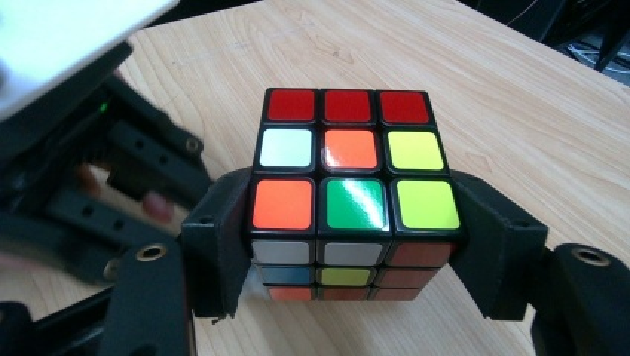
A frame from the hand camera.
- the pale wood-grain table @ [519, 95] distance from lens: 27.7 centimetres
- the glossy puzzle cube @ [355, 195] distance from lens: 8.4 centimetres
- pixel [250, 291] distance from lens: 16.6 centimetres
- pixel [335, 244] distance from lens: 8.0 centimetres
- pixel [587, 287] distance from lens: 5.5 centimetres
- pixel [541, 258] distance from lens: 6.7 centimetres
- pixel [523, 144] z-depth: 23.9 centimetres
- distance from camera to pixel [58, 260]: 9.7 centimetres
